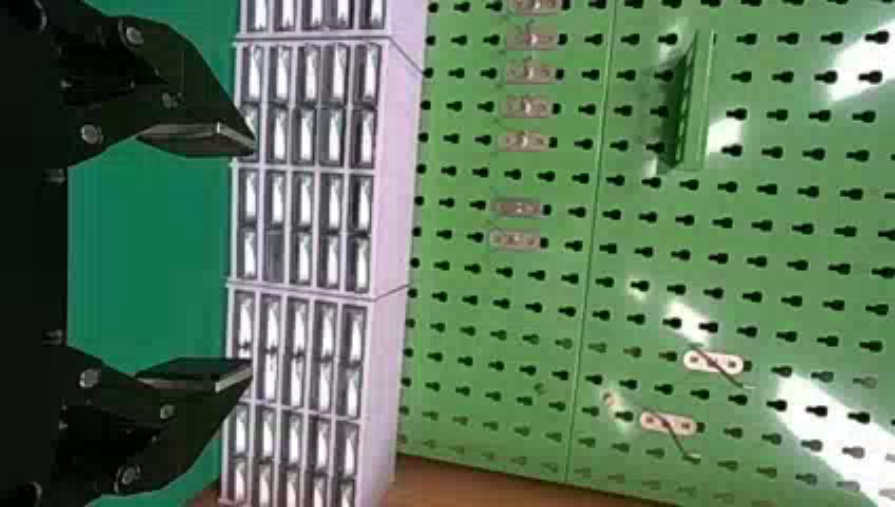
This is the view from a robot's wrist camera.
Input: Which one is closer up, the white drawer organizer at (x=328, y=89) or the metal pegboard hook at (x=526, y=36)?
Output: The white drawer organizer.
